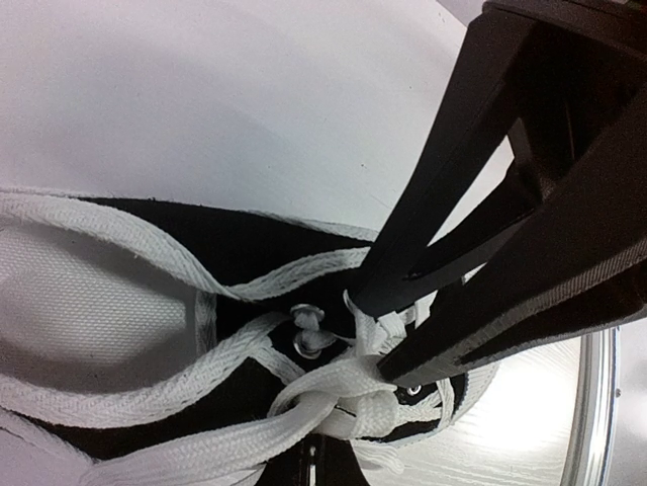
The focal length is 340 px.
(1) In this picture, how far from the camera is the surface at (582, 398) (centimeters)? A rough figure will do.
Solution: 26 centimeters
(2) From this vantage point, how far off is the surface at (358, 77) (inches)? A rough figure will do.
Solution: 9 inches
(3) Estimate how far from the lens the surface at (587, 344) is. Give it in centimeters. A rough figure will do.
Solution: 29 centimeters
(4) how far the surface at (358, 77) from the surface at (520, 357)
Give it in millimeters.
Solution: 242 millimeters
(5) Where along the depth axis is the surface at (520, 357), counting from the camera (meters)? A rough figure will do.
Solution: 0.22 meters
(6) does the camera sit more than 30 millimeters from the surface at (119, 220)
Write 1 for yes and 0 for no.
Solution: 1
